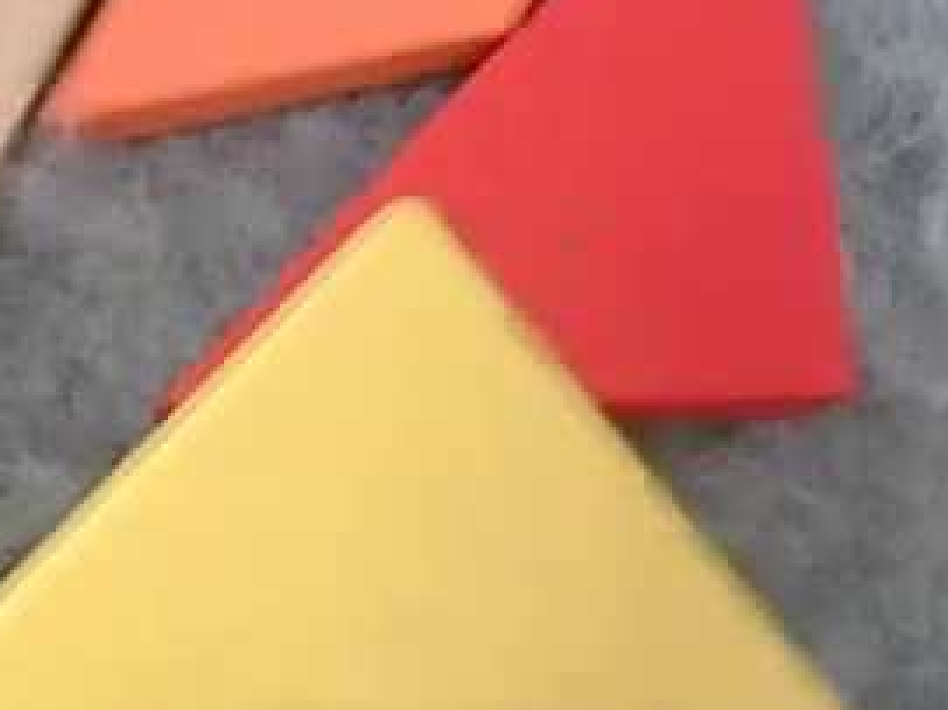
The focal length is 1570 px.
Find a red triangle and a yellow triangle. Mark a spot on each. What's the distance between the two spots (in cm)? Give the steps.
Red triangle: at (634, 159), depth ≈ 15.4 cm
Yellow triangle: at (386, 554), depth ≈ 14.0 cm
Offset across the image ≈ 4.6 cm
Depth offset = 15.4 - 14.0 = 1.4 cm
Distance = √(offset across the image² + depth offset²) = √(4.6² + 1.4²) = 4.8 cm
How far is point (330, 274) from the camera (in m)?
0.137
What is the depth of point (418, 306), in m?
0.138
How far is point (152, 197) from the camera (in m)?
0.151
